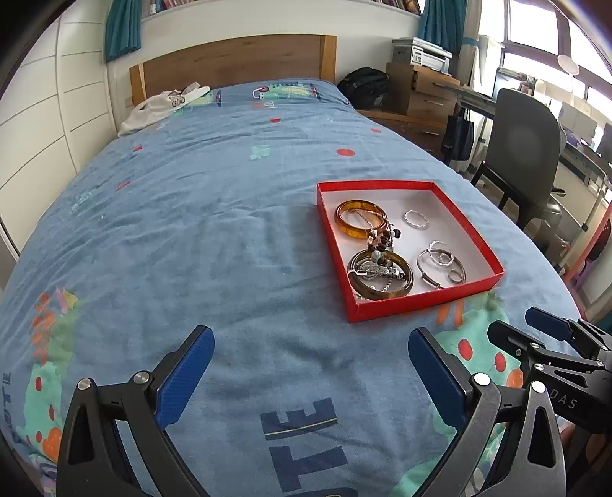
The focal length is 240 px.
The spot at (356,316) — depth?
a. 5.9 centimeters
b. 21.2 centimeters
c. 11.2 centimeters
b.
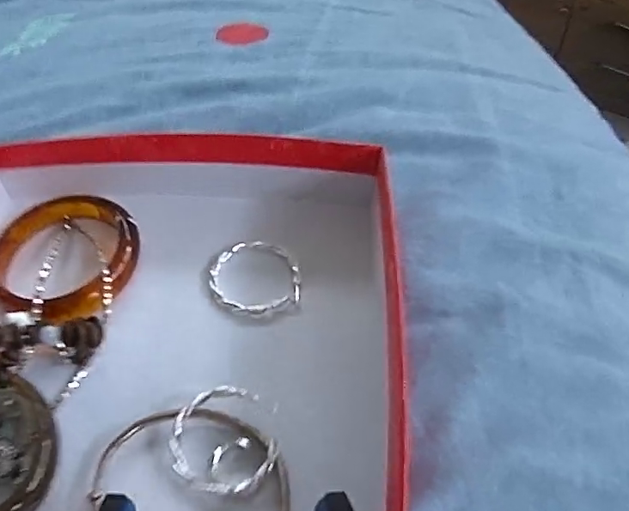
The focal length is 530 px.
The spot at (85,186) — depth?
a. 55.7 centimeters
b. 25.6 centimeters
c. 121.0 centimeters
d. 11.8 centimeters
b.
